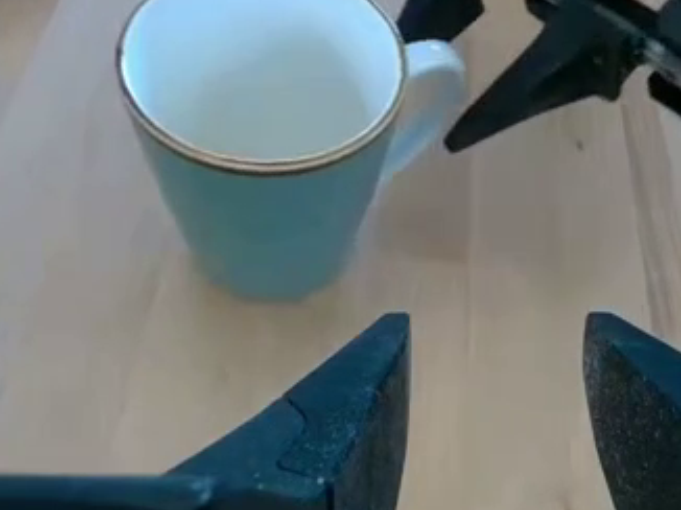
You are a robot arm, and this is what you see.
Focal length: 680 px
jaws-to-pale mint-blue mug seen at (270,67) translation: left by 67 mm; up by 25 mm; forward by 143 mm
